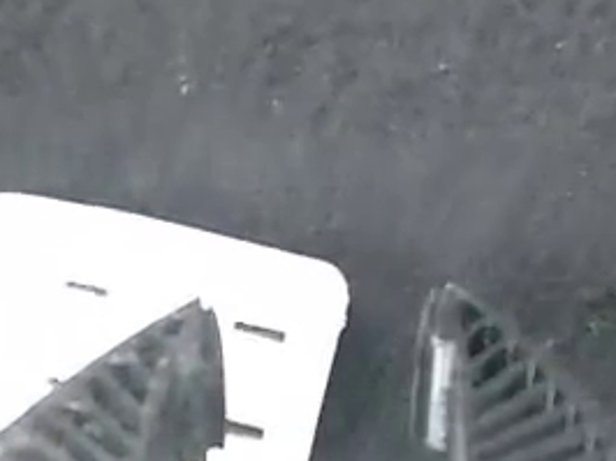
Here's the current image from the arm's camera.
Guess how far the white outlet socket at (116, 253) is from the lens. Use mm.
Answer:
Roughly 135 mm
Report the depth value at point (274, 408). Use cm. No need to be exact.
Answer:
Roughly 13 cm
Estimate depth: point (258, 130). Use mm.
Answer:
Roughly 146 mm
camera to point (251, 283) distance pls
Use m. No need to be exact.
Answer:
Roughly 0.13 m
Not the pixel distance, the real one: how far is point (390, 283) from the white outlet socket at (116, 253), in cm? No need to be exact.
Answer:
Roughly 4 cm
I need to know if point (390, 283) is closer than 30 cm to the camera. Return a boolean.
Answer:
True
